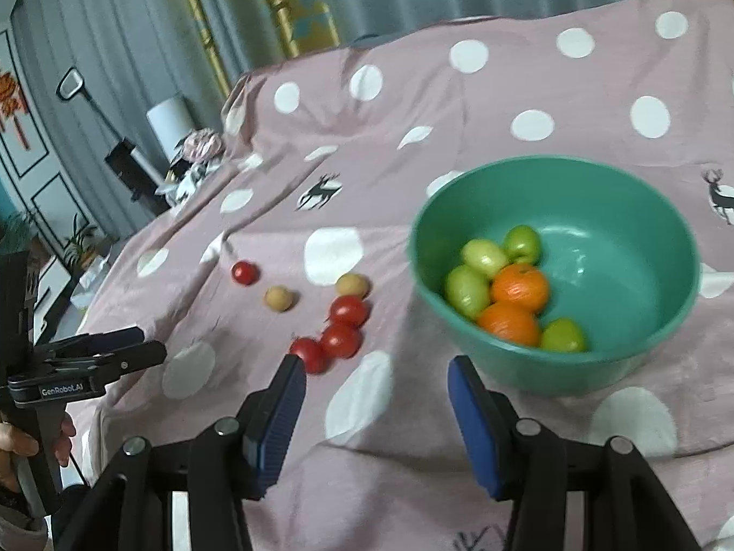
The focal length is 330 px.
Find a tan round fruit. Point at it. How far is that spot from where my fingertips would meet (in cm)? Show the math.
Where the fingertips would meet: at (382, 370), depth ≈ 12.9 cm
Tan round fruit: at (351, 283), depth ≈ 29.3 cm
Forward = object depth − fingertip depth = 29.3 − 12.9 = 16.4 cm
Right of the fingertips ≈ -2.6 cm
Down from the fingertips ≈ -3.3 cm
Total distance = √(forward² + right² + down²) = √(16.4² + (-2.6)² + (-3.3)²) = 16.9 cm
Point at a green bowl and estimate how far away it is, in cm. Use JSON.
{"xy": [618, 261], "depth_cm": 23.2}
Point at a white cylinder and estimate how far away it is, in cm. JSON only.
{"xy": [172, 122], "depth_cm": 100.5}
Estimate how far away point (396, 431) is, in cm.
18.0
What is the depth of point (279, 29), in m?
0.842
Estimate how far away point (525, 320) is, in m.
0.190
